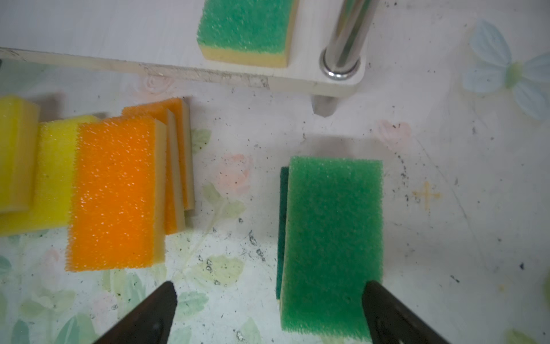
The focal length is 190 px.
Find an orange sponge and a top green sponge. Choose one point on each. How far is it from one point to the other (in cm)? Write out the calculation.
Orange sponge: pixel (117, 216), depth ≈ 15.2 cm
Top green sponge: pixel (245, 29), depth ≈ 14.2 cm
Gap in the image plane ≈ 16.6 cm
Depth gap = 15.2 - 14.2 = 1.0 cm
Distance = sqrt(gap in the image plane^2 + depth gap^2) = sqrt(16.6^2 + 1.0^2) = 16.6 cm
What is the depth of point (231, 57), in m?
0.15
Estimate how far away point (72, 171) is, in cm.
20.7
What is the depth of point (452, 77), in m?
0.21
